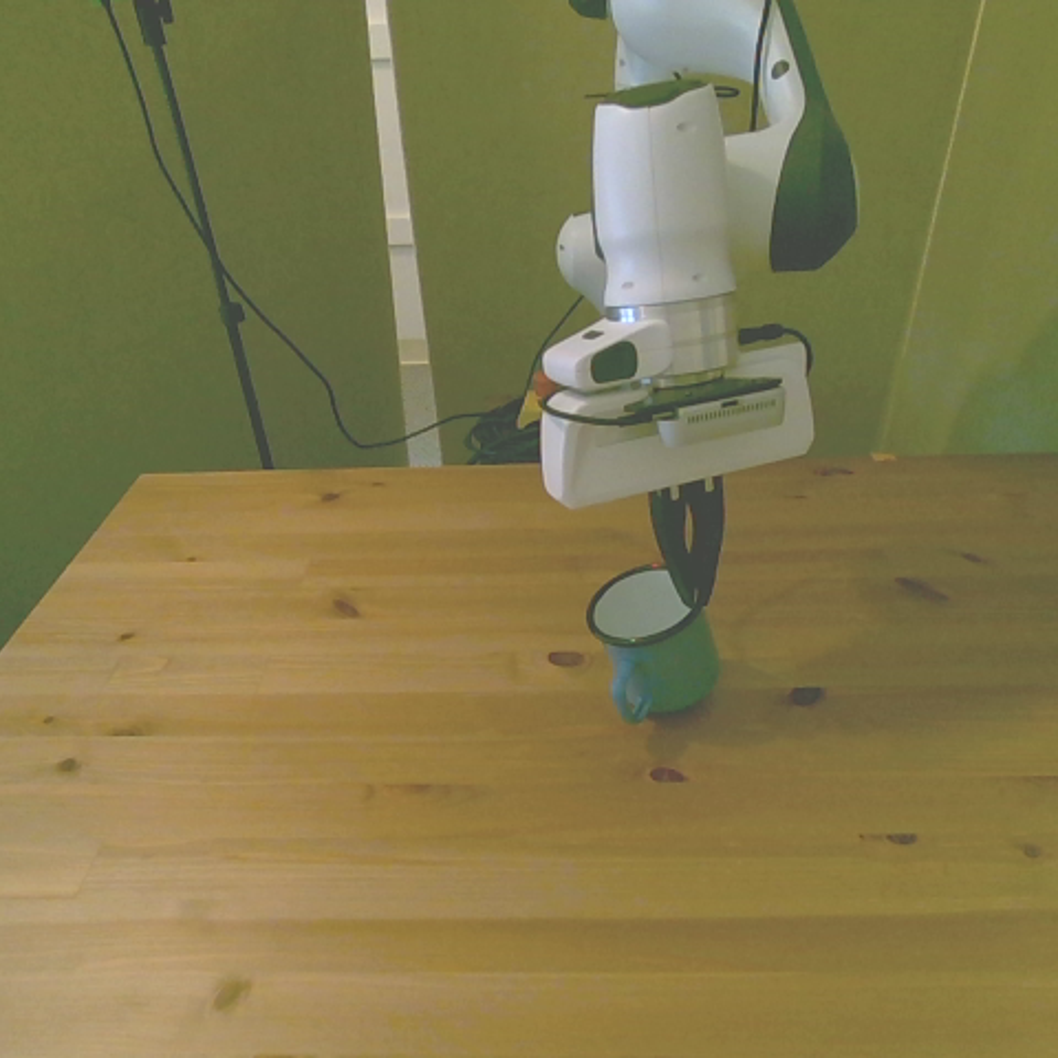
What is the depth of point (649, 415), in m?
0.58
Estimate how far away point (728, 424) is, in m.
0.60
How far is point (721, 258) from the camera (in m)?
0.55
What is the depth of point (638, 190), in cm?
52.3
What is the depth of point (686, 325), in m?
0.54
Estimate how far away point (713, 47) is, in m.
0.69
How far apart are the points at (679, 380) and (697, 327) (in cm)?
3.8
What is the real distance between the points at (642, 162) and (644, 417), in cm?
15.8
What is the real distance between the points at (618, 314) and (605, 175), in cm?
8.4
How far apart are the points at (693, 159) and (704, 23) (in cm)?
23.7
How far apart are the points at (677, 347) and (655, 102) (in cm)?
14.3
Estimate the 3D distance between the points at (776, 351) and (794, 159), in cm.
12.5
